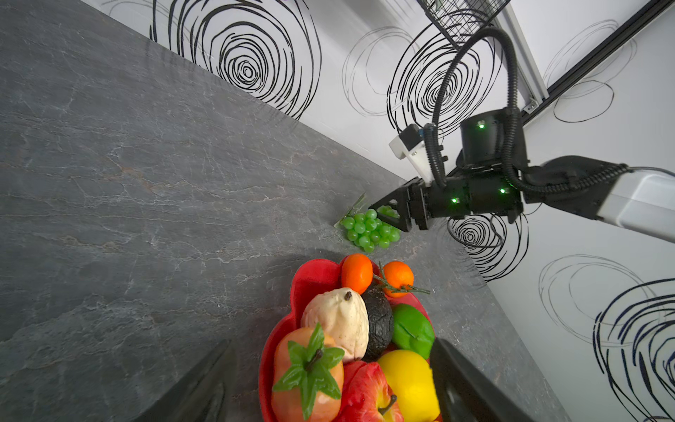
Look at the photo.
> How much distance lies between point 611,387 and point 74,61, point to point in cm?
109.5
> If I'm looking through this camera, how far away is point 193,357 in cm?
18.5
> Find the depth of point 74,61. (in cm)
27.3
> what's the real distance point 277,386 to point 522,61
(in cm)
83.6
> How do point 443,358 and point 250,290 compare, which is closer to the camera?
point 443,358
> Identify the one closer to the camera: point 522,61 or point 277,386.
point 277,386
> What depth would a depth sensor at the camera report for point 611,387 in cm?
52.7
